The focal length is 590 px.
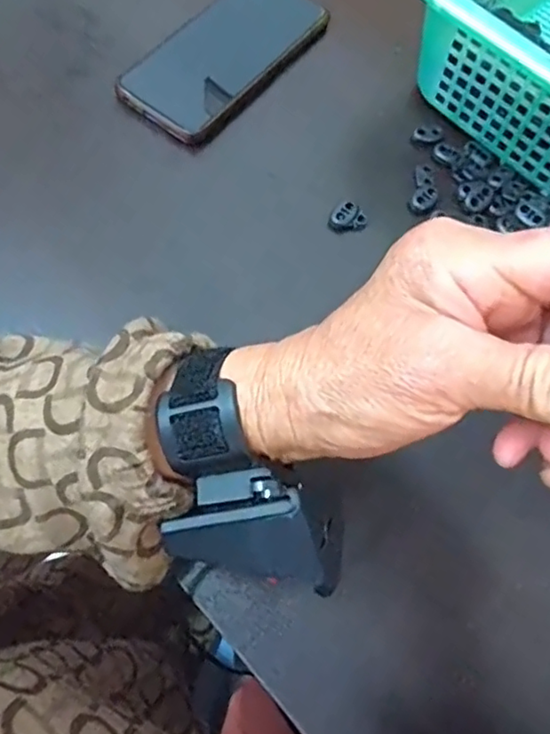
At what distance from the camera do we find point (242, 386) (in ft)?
0.737

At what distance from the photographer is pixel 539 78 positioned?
32.5cm

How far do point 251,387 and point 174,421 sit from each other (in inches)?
1.34

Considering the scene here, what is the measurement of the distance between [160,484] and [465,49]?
0.305 m

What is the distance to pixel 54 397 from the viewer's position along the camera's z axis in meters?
0.252

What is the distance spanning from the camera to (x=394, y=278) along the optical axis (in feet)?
0.636

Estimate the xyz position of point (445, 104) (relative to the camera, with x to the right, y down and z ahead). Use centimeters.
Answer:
(11.4, -17.8, 39.5)

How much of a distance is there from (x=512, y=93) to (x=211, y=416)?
0.890 ft

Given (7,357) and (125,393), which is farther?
(7,357)

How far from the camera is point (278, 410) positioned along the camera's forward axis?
217 millimetres

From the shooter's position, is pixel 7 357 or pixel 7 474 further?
pixel 7 357

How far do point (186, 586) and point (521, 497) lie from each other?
0.184 metres

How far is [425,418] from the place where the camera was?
0.629 feet

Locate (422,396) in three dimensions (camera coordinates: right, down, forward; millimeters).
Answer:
(45, 9, 186)

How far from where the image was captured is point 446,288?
188 millimetres

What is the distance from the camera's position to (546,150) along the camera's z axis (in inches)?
14.30

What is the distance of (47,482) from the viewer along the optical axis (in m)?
0.248

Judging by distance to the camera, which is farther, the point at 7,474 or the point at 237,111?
the point at 237,111

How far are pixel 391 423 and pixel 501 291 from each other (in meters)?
0.054

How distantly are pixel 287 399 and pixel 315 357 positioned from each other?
1.9 centimetres

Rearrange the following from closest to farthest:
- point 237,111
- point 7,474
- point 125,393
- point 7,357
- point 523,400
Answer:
point 523,400, point 125,393, point 7,474, point 7,357, point 237,111

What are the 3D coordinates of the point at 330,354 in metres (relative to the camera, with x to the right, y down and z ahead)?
(0.018, -0.005, 0.203)

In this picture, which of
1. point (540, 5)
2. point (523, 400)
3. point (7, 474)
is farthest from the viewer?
point (540, 5)
